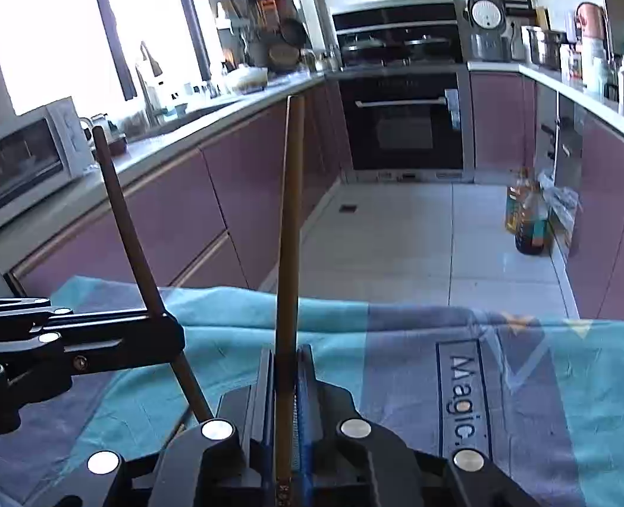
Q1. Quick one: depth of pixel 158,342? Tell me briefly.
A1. Relative to the camera, pixel 158,342 sits at a depth of 9.9cm.

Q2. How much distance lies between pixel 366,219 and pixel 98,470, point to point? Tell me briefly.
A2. distance from pixel 366,219 to pixel 98,470 is roughly 208.7cm

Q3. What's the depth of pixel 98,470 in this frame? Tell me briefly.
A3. In camera coordinates, pixel 98,470 has a depth of 5.5cm.

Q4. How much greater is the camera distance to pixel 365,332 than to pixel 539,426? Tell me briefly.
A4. Seen from the camera, pixel 365,332 lies further off than pixel 539,426 by about 11.7cm.

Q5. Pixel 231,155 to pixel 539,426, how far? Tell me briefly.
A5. In the real scene, pixel 231,155 and pixel 539,426 are separated by 129.3cm, point to point.

